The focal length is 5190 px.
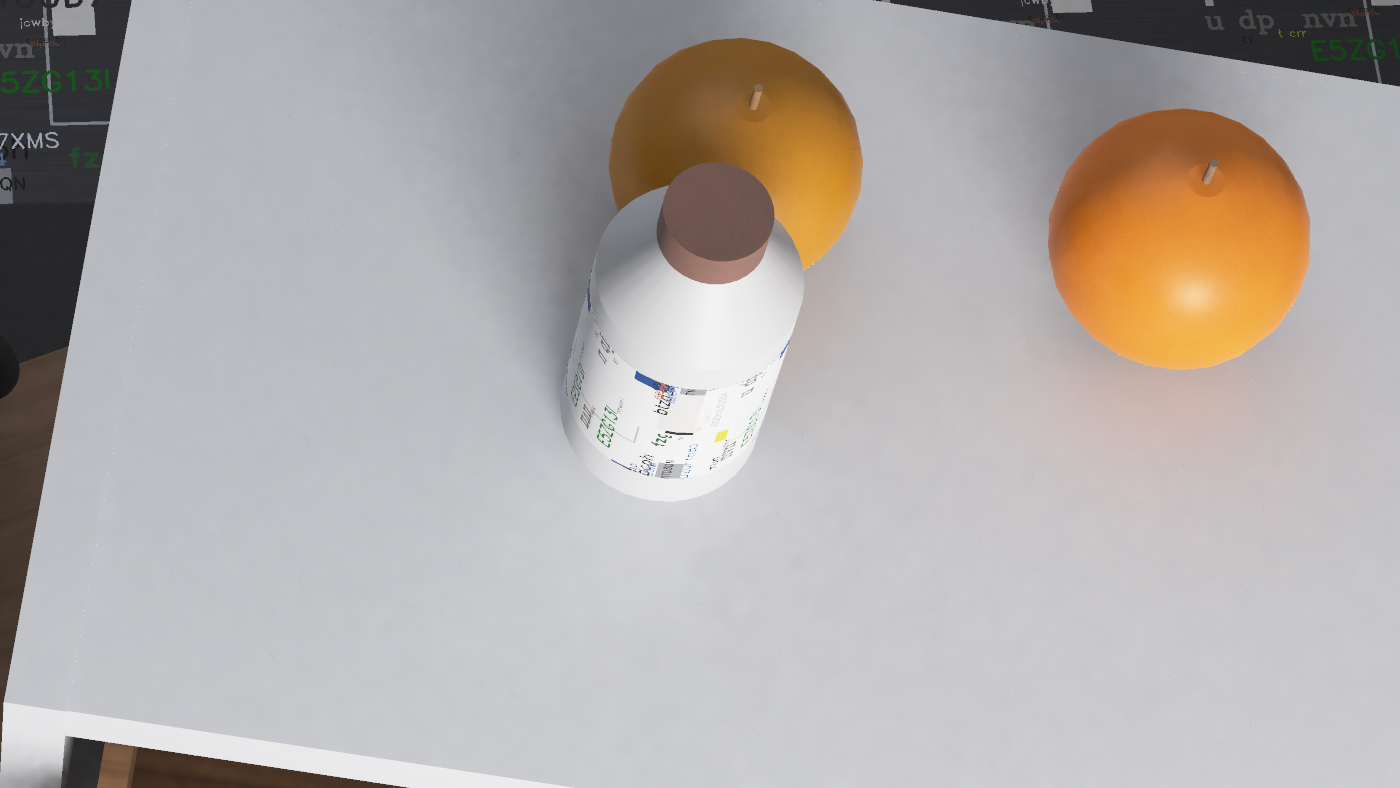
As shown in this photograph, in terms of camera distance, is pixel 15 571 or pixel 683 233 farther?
pixel 15 571

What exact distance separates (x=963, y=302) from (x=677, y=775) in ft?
0.57

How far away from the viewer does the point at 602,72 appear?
60.20 inches

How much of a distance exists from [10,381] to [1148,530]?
0.58 metres

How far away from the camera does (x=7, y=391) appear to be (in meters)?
1.93

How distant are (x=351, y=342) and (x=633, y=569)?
0.344 feet

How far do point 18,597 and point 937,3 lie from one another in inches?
43.85

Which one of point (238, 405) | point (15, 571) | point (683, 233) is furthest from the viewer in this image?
point (15, 571)

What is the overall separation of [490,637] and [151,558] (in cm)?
9.6

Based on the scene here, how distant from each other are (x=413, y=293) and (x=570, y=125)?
74 mm

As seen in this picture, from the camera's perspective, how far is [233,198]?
58.78 inches

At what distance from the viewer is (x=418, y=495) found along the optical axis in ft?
4.79

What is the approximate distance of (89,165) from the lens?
2814 mm

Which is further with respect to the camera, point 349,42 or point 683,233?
point 349,42

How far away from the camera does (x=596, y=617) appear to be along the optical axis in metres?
1.45

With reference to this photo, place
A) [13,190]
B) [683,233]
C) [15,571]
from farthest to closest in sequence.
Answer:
[13,190]
[15,571]
[683,233]

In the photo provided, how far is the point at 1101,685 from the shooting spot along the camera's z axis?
4.795ft

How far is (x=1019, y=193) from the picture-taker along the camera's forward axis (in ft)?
5.02

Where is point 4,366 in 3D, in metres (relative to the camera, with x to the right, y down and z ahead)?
(-0.256, -0.010, 1.910)

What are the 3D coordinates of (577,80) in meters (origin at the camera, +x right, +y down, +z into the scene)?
(-0.036, -0.092, 1.527)

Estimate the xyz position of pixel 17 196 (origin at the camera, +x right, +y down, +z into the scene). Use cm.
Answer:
(-36.8, -10.7, 279.9)

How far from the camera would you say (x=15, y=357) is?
1912mm
